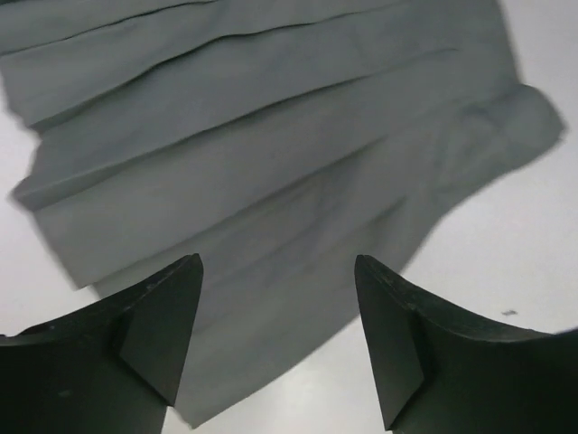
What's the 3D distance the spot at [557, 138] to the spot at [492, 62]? about 86 mm
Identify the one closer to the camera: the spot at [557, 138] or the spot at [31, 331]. the spot at [31, 331]
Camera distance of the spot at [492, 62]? about 289 mm
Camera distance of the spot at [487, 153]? about 296 mm
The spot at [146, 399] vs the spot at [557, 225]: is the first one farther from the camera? no
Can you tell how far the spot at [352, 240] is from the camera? about 298 mm
